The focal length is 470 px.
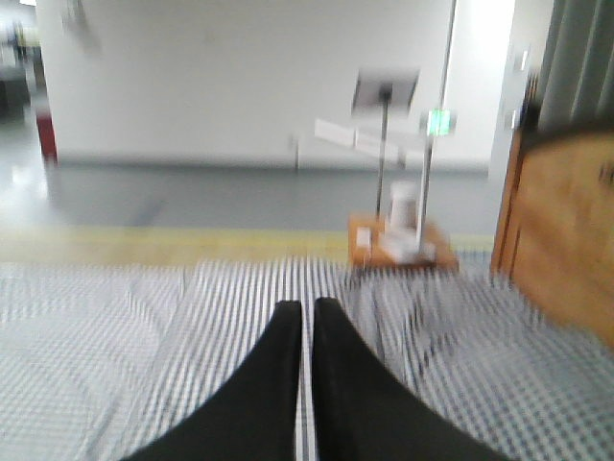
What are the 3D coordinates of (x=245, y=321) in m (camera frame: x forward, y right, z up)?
(1.240, -0.169, -0.276)

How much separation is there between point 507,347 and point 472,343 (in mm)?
90

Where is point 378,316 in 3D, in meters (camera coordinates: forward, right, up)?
(1.320, 0.190, -0.280)

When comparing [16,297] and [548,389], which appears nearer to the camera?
[548,389]

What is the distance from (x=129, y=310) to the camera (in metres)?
1.413

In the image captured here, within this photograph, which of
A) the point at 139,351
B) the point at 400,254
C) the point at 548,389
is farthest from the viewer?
the point at 400,254

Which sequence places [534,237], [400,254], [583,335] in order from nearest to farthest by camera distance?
[583,335] → [534,237] → [400,254]

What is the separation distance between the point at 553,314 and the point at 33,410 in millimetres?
1269

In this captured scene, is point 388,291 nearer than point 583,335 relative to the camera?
No

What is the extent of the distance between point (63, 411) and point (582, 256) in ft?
3.965

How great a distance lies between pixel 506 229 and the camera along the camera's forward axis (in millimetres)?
1604

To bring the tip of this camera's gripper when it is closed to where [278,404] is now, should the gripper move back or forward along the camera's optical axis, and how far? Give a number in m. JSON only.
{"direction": "back", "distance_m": 0.022}

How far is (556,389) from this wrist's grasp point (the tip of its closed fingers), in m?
0.894

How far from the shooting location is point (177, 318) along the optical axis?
1277 mm

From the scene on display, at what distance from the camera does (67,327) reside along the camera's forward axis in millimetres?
1328

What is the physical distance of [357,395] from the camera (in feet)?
0.262

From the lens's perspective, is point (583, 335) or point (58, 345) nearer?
point (583, 335)

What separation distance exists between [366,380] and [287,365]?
3.0cm

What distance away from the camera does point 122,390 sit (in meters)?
1.089

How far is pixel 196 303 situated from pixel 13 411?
1.575 feet

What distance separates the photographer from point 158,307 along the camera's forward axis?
1.431 meters

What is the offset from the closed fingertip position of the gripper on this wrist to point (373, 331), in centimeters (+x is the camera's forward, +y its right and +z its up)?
(112.0, 16.6, -27.3)

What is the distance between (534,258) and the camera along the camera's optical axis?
1.392 m

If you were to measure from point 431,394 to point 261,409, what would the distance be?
1.026 meters

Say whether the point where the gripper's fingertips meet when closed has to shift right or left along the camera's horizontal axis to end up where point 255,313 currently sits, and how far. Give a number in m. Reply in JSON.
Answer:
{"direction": "left", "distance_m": 0.144}

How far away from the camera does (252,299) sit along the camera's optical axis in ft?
4.394

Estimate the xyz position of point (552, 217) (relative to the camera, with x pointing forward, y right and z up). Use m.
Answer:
(1.272, 0.641, -0.005)
